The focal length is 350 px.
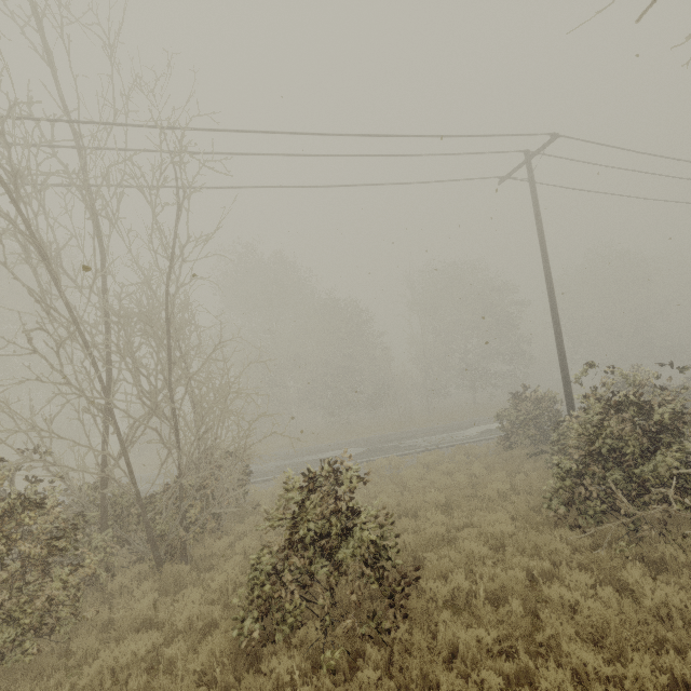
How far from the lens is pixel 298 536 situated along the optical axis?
17.5 feet

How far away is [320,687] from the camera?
478cm

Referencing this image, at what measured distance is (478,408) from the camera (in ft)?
107

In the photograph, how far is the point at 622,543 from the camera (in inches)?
272

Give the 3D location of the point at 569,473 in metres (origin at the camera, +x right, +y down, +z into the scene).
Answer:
(5.43, 3.10, 8.38)

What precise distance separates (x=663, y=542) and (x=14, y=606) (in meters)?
11.2

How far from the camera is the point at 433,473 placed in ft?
42.6

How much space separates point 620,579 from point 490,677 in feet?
11.8

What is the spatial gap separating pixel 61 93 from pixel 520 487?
17.0 m

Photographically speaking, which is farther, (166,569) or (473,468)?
(473,468)

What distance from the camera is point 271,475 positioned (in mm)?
16953

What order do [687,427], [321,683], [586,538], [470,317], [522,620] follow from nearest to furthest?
[321,683] < [522,620] < [586,538] < [687,427] < [470,317]

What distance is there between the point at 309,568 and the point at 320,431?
2654cm

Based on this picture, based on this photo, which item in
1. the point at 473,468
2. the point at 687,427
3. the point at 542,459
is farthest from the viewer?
the point at 542,459

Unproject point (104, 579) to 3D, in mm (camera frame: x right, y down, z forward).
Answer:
(-5353, 5185, 7664)

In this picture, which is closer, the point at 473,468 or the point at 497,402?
the point at 473,468

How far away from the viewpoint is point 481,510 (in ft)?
33.4

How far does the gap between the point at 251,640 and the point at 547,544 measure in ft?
19.9

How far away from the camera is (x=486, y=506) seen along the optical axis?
33.4ft
